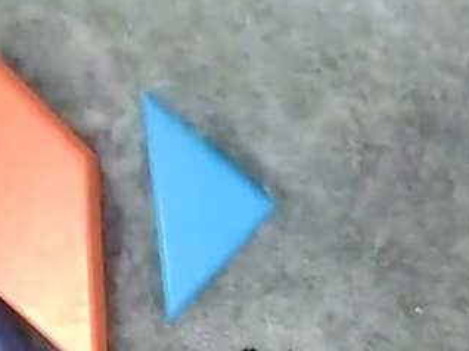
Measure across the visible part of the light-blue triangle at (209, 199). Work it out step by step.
True span ≈ 2.3 cm
Edge pixels: (153, 206), (266, 193)
Span in pixels = √((266 − 153)² + (206 − 193)²) = 114 px
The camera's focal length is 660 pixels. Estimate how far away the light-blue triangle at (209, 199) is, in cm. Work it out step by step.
Distance = focal length × true span ÷ span in pixels = 660 × 2.3 ÷ 114 = 13.3 cm
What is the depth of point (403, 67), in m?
0.136
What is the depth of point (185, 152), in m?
0.132
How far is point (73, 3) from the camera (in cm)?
13.5
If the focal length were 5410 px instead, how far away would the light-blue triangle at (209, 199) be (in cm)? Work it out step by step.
Distance = focal length × true span ÷ span in pixels = 5410 × 2.3 ÷ 114 = 109.1 cm
